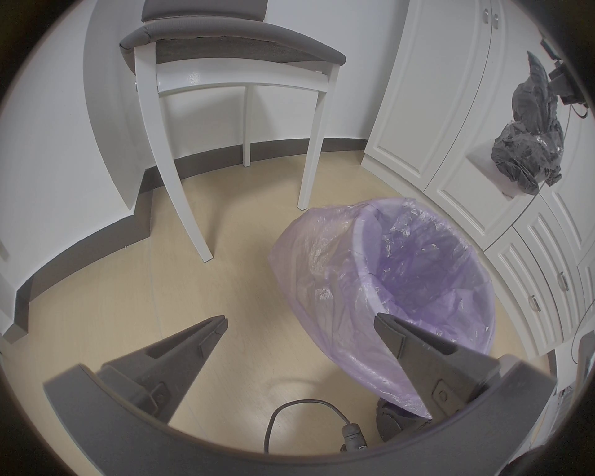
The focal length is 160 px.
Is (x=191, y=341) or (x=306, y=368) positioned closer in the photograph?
(x=191, y=341)

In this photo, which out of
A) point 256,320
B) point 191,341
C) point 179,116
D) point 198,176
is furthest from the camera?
point 198,176

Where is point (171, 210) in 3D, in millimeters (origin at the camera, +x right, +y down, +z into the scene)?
(-419, -93, 448)

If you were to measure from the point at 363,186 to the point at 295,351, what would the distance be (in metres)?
0.721

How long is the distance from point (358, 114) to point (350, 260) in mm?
1128

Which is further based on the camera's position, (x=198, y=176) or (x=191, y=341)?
(x=198, y=176)

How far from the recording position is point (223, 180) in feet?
1.918

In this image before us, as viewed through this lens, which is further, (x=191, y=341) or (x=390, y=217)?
(x=390, y=217)

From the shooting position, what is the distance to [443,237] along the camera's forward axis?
0.649ft

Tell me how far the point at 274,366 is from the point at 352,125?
4.045 feet

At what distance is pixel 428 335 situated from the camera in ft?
0.165

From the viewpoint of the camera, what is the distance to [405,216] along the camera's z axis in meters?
0.205

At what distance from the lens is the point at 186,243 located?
0.384 meters

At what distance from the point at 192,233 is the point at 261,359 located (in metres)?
0.275

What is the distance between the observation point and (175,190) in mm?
206

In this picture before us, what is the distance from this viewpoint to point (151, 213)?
1.406 ft

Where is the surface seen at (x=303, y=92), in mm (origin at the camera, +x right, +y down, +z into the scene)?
(29, -668, 574)

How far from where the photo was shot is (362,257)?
133 millimetres

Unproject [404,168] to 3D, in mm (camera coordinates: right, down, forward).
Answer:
(527, -345, 654)

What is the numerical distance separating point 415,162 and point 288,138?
0.629 metres

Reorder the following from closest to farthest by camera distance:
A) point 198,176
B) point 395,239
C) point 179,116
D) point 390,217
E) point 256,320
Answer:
point 390,217 → point 395,239 → point 256,320 → point 179,116 → point 198,176

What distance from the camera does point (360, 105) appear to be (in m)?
0.779

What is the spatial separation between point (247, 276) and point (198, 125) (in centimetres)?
57.9
